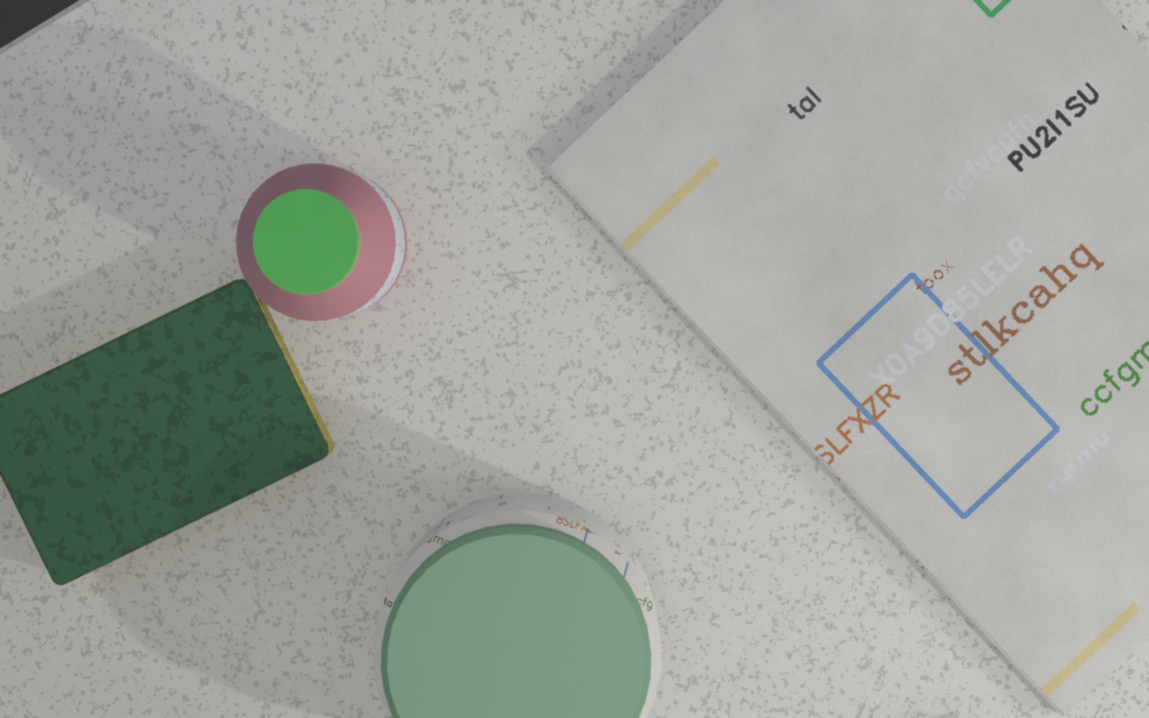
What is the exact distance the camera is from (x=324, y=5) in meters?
1.018

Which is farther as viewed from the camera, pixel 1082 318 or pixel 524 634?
pixel 1082 318

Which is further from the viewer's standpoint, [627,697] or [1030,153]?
[1030,153]

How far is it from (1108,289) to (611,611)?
0.202 m

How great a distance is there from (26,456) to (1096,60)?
0.357 metres

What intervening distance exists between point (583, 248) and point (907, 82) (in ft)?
0.378

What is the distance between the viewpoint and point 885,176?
3.312ft

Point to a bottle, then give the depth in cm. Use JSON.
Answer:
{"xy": [320, 242], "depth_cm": 91.6}

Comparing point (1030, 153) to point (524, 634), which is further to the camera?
point (1030, 153)

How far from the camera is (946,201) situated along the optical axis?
101.0 centimetres

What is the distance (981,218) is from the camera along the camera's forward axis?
1.010 m

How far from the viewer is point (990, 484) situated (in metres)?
1.013

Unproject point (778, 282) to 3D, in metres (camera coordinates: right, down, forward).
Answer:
(0.064, -0.024, 1.011)

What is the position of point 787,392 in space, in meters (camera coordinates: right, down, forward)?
(0.067, 0.011, 1.012)

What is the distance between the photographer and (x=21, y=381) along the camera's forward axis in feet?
3.352

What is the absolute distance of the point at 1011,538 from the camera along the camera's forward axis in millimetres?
1013

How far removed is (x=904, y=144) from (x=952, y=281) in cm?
4.6

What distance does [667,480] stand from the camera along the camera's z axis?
40.24 inches
